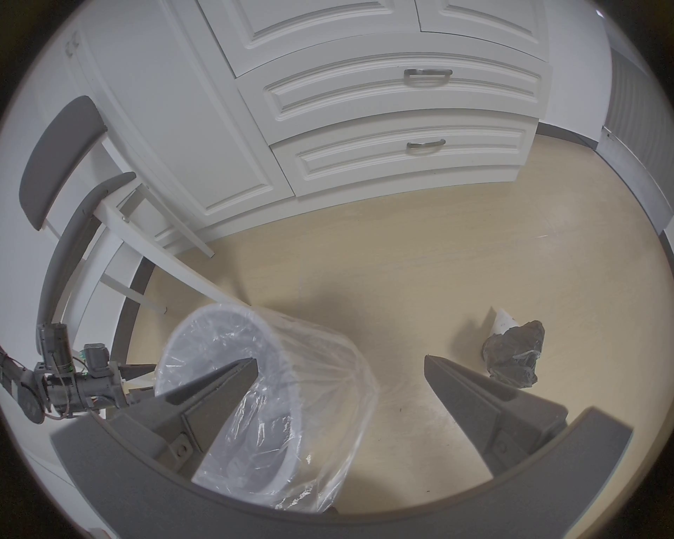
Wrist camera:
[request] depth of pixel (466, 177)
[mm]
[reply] Around 485 mm.
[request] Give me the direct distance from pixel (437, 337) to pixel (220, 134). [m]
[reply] Around 0.694 m, point to point.
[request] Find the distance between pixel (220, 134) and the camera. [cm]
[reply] It's 34.6 cm away.
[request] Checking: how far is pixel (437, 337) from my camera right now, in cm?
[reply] It's 32.6 cm away.
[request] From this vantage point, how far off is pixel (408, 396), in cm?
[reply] Somewhere near 28.5 cm.
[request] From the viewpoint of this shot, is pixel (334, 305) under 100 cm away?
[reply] yes
